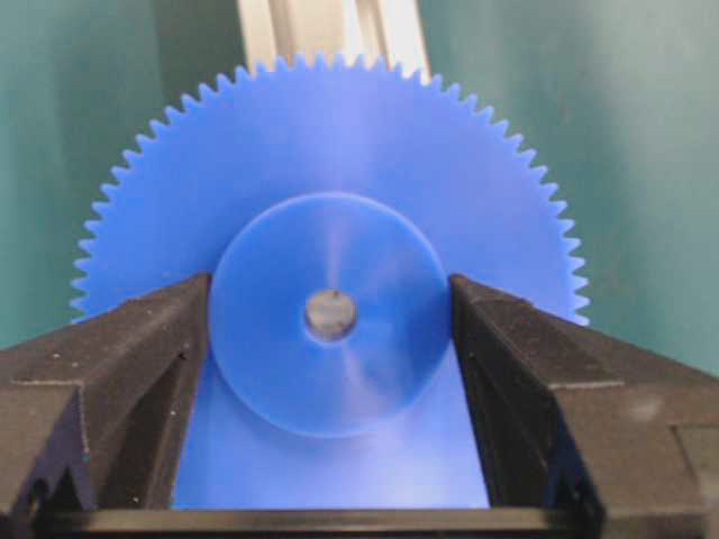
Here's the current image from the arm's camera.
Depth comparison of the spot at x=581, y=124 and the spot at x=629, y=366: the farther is the spot at x=581, y=124.
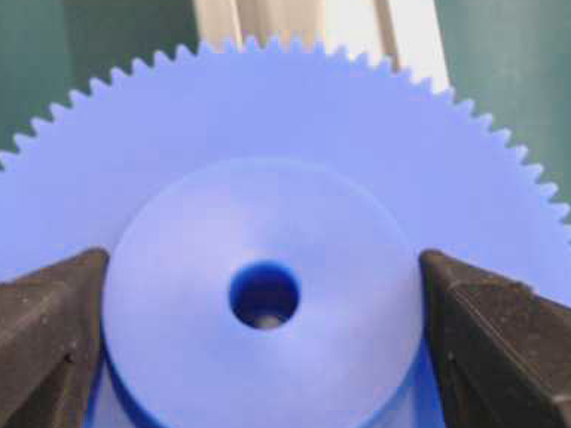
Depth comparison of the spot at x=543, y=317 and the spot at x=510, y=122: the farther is the spot at x=510, y=122.
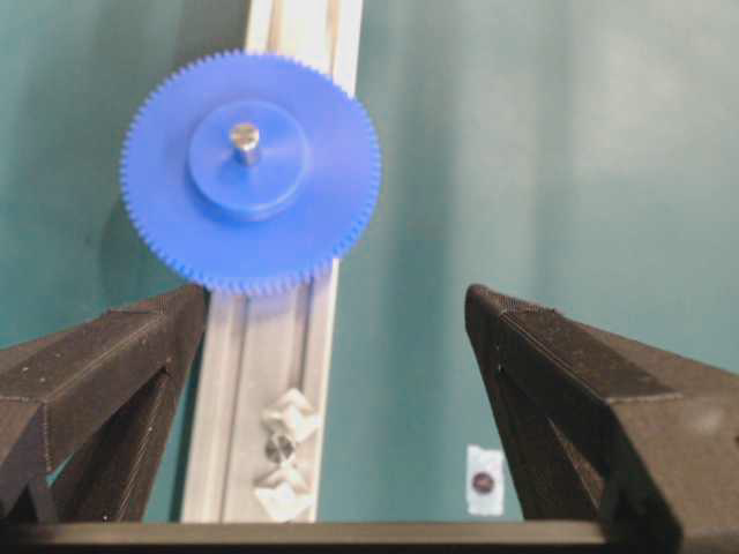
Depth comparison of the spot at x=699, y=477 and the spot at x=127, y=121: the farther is the spot at x=127, y=121.
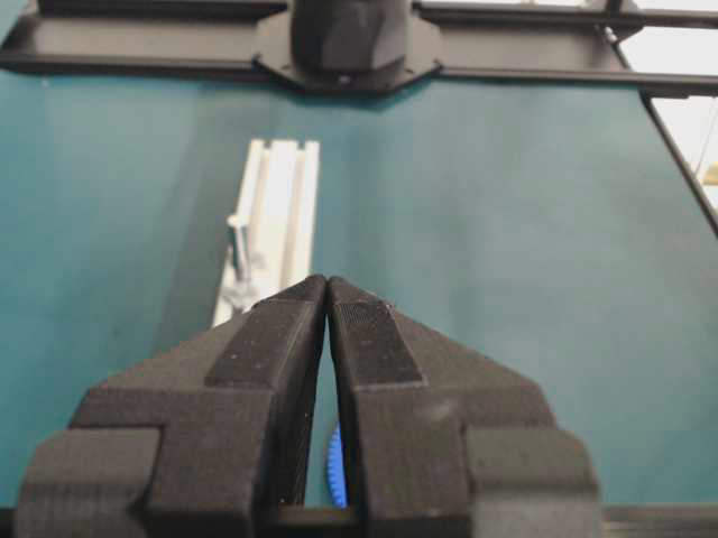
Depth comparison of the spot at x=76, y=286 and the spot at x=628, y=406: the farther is the spot at x=76, y=286.
